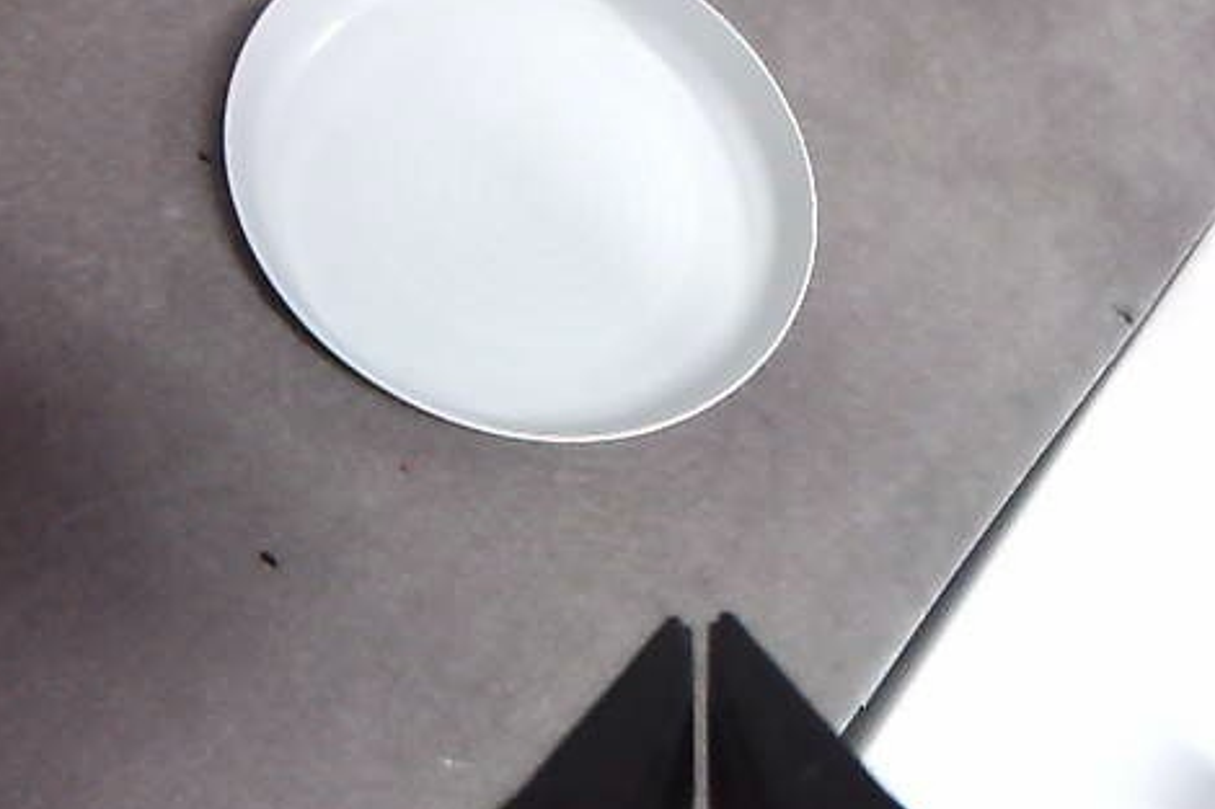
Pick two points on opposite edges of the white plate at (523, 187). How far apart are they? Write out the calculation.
Actual span ≈ 18.8 cm
Edges: (249, 42), (795, 315)
Apparent span = sqrt((795 - 249)^2 + (315 - 42)^2) = 610 px
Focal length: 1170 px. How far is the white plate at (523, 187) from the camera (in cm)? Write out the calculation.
Depth = focal length * actual span / apparent span = 1170 * 18.8 / 610 = 36.1 cm
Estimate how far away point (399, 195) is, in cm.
36.5
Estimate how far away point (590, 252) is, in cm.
38.2
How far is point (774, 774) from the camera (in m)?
0.09
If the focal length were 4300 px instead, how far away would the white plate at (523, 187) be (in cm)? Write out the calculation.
Depth = focal length * actual span / apparent span = 4300 * 18.8 / 610 = 132.5 cm
